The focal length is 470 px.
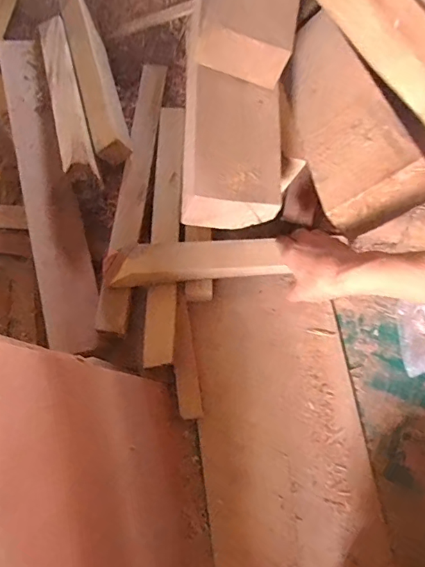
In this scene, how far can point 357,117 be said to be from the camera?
621mm

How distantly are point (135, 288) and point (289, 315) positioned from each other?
237 mm

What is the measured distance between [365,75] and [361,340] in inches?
14.46

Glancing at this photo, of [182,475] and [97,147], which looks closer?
[182,475]

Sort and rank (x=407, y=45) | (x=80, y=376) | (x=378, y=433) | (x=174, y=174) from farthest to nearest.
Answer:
1. (x=174, y=174)
2. (x=378, y=433)
3. (x=407, y=45)
4. (x=80, y=376)

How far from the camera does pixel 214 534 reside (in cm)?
61.3

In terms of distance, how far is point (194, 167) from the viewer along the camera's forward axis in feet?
1.922

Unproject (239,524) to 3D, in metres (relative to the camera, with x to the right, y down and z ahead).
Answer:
(0.037, 0.323, 0.615)

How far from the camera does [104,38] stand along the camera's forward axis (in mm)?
885

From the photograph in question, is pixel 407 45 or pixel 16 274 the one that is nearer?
pixel 407 45

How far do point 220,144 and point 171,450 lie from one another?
0.403 meters

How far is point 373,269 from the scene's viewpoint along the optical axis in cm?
48.0

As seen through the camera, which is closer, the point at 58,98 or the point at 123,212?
the point at 123,212

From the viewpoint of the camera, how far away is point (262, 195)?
1.949 feet

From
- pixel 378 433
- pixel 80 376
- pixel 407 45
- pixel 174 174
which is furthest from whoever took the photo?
pixel 174 174

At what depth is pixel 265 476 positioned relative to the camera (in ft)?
2.081

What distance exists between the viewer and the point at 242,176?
23.61 inches

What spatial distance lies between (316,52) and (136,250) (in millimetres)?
400

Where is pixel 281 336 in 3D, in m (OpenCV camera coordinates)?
(0.104, 0.080, 0.706)

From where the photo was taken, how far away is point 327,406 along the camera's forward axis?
66.7 cm

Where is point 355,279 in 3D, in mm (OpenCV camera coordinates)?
(150, -4, 498)

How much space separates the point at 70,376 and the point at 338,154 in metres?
0.422

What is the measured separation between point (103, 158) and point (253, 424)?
469 mm
